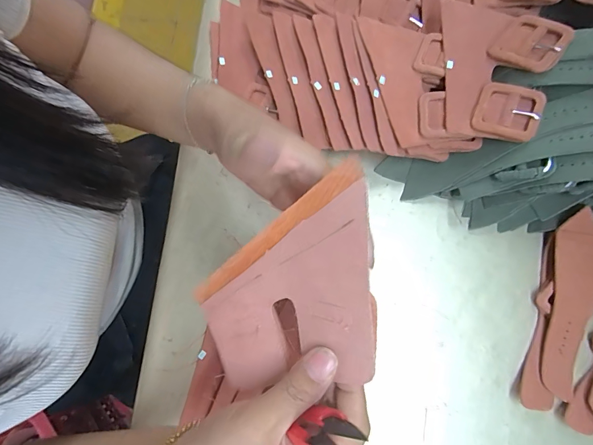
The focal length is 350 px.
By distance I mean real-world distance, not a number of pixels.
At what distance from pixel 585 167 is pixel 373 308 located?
0.24m

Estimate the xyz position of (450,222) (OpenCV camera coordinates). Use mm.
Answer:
(153, 0, 352)

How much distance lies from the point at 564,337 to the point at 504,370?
0.06 metres

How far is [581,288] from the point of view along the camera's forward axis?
325 millimetres

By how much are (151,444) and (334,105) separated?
0.32m

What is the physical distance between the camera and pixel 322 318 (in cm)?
19.5

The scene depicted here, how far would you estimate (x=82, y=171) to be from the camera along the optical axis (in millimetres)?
221

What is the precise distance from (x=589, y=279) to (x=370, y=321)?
0.907ft

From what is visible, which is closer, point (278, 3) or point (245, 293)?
point (245, 293)

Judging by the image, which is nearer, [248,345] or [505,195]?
[248,345]

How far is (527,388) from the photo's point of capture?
0.32 metres

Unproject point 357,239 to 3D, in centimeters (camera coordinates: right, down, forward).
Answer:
(3.1, 0.9, 18.2)

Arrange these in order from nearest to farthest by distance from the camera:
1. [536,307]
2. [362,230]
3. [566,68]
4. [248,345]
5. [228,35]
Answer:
[362,230] < [248,345] < [566,68] < [536,307] < [228,35]

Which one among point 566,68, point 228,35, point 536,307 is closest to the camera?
point 566,68

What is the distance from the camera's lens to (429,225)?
353mm

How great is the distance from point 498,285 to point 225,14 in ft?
1.31

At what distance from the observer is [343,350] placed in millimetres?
190

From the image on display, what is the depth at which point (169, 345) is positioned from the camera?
335mm

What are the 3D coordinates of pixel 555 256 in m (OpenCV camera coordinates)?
(0.244, 0.032, 0.333)

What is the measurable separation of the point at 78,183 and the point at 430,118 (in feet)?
0.96

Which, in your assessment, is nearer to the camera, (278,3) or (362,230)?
(362,230)

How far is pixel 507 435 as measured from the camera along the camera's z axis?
31.3cm

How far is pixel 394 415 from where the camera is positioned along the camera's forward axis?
1.063 feet
